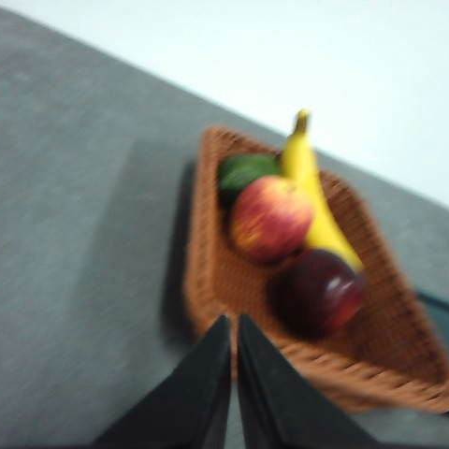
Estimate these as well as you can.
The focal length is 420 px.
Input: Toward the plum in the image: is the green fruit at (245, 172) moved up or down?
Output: down
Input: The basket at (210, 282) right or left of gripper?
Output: left
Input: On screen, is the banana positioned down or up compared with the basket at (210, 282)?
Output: up
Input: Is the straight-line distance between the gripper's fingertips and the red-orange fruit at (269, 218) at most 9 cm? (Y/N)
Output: N
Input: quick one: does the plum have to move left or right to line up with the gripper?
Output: left
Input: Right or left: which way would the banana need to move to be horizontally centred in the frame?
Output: left
